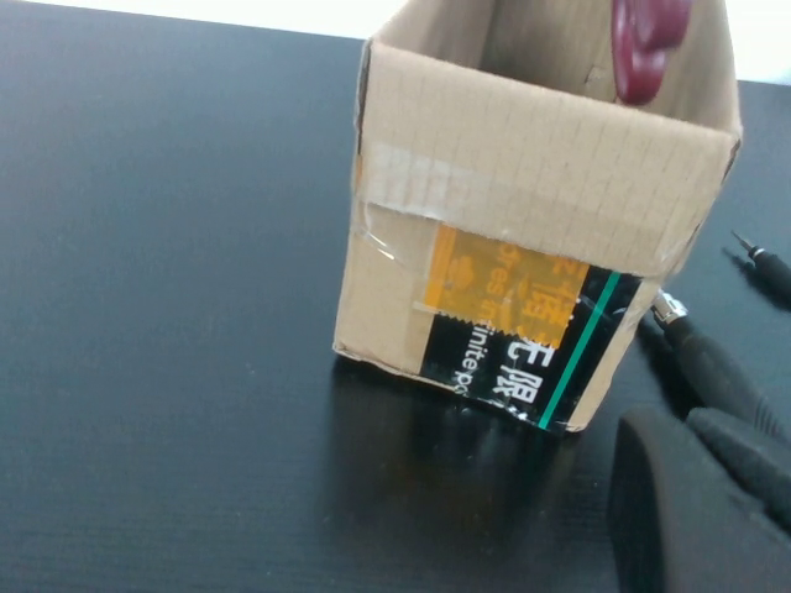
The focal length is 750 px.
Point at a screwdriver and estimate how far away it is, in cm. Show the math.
Position in the image: (712, 373)
Edge pixels: (695, 389), (732, 358)
Span in the image = sqrt((732 - 695)**2 + (389 - 358)**2) = 48 px
True span ~ 1.9 cm
Depth = focal length * true span / span in the image = 750 * 1.9 / 48 = 29.7 cm
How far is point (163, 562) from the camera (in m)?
0.230
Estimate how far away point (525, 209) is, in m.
0.230
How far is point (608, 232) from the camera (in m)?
0.226
